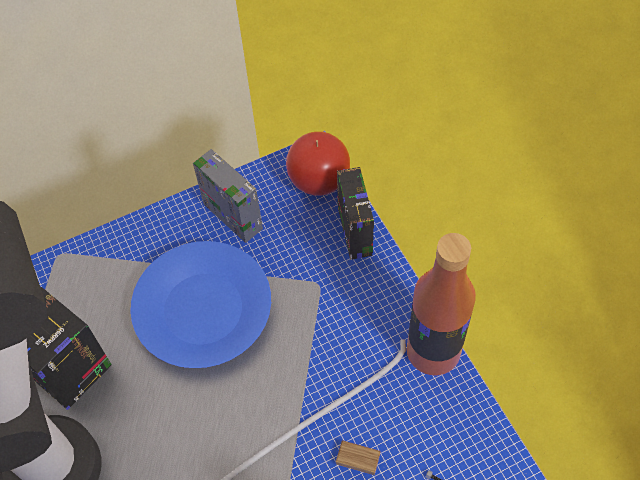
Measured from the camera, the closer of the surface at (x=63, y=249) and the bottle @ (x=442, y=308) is the bottle @ (x=442, y=308).
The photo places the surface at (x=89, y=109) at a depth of 1394 mm.
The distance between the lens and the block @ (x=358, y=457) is 926 mm.
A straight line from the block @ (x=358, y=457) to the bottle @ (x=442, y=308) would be 192 mm long.
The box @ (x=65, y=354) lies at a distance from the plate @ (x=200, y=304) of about 178 mm.
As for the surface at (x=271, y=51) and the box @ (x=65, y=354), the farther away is the surface at (x=271, y=51).
